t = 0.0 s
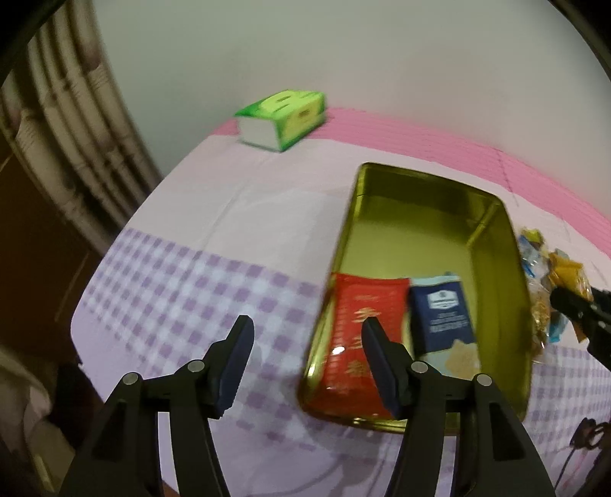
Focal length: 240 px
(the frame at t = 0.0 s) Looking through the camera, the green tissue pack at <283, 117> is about 29.4 centimeters away.
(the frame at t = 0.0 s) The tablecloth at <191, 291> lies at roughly 21.5 centimeters from the camera.
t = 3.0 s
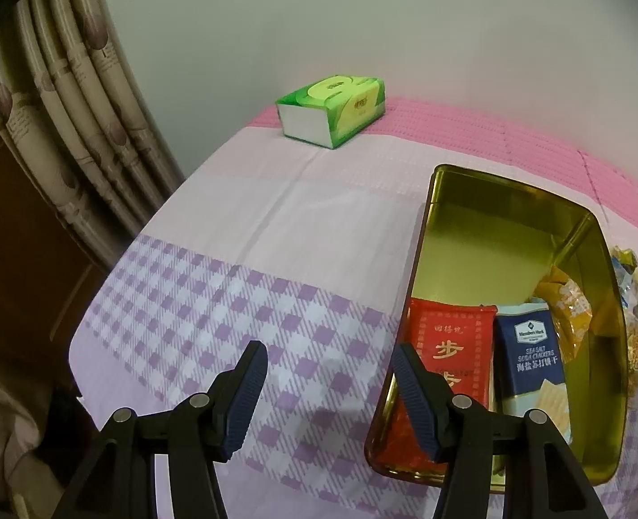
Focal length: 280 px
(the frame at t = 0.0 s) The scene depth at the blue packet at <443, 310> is 16.8 centimeters.
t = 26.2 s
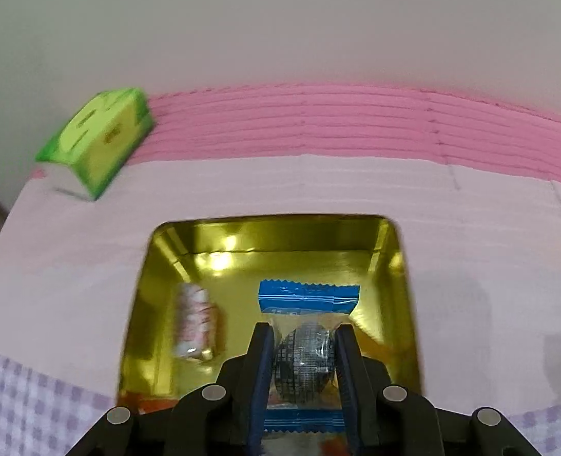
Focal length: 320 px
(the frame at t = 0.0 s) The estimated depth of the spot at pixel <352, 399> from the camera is 11.8 centimeters.
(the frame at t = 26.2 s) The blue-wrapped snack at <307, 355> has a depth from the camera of 10.5 centimeters.
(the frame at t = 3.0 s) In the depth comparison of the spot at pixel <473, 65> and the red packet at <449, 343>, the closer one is the red packet at <449, 343>.
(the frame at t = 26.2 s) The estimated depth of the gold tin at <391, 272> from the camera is 20.9 centimeters.
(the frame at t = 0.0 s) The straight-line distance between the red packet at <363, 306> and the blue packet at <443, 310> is 7.3 centimeters.
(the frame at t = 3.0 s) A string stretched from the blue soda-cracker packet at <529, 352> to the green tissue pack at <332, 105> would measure 31.8 centimeters.
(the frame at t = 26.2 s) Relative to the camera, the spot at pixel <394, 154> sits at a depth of 30.5 centimeters.
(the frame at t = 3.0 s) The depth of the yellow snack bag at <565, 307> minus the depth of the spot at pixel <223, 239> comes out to -12.8 centimeters.
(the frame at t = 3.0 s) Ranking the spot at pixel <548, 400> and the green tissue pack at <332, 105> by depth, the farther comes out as the green tissue pack at <332, 105>.
